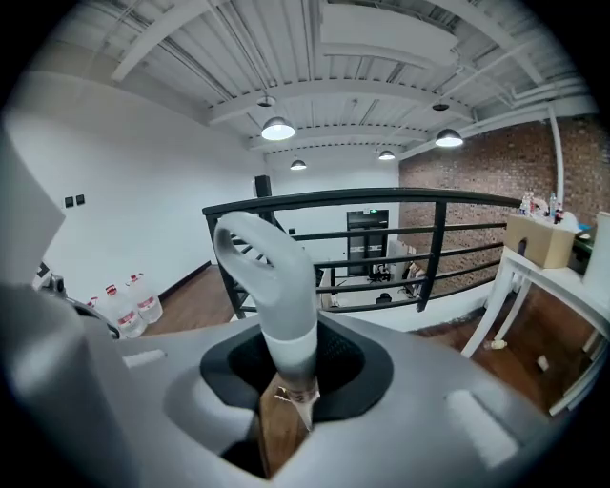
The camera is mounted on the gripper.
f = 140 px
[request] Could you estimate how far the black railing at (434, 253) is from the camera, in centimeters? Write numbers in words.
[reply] seventy-three centimetres
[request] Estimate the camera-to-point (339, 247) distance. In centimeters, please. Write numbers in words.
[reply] six hundred thirty-five centimetres
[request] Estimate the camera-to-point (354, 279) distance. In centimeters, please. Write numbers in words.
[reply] six hundred thirty-seven centimetres
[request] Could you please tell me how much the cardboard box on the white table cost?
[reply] Sorry, the photo can't show its price.
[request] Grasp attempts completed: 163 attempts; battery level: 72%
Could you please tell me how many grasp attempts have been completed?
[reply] So far, 163 grasp attempts have been completed.
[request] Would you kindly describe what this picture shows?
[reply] This fisheye view shows a grey device with a light-coloured looped handle in front, on an upper level with a wooden floor, a railing, a white table, large bottles, a brick wall and hanging lamps.
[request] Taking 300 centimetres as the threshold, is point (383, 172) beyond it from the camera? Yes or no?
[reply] yes
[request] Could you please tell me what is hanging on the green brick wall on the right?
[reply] The brick wall on the right is actually reddish-brown, not green.
